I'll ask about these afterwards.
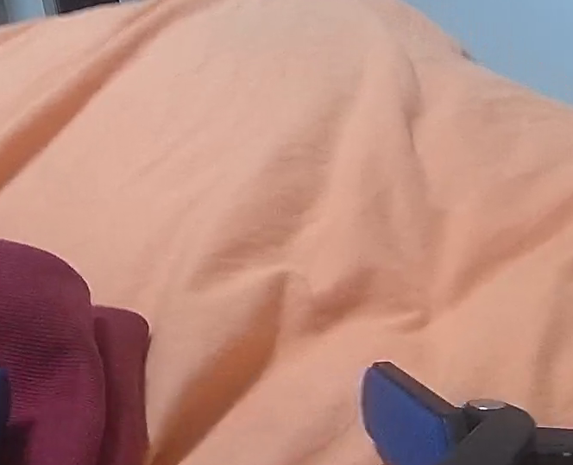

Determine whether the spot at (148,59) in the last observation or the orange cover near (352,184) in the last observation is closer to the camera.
The orange cover near (352,184) in the last observation
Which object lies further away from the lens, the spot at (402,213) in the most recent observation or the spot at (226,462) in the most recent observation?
The spot at (402,213) in the most recent observation
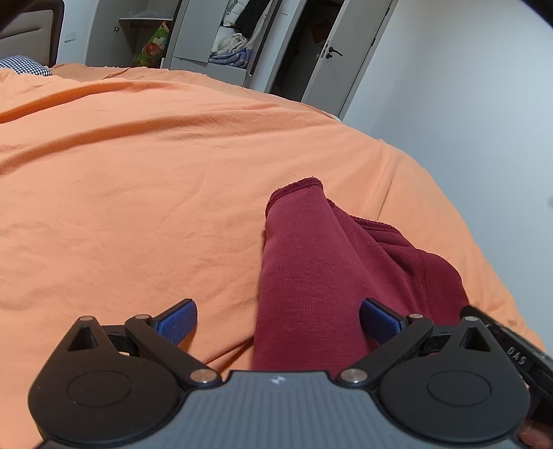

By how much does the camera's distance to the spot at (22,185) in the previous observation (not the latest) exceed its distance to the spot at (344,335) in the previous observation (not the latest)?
Approximately 10.3 centimeters
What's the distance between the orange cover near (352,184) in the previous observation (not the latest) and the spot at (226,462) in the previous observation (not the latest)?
Approximately 14.4 centimeters
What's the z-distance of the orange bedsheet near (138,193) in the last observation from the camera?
Approximately 22.5 centimeters
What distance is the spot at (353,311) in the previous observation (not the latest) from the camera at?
Approximately 22.4 centimeters
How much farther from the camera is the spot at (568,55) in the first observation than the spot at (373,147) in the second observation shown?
96.5 centimeters
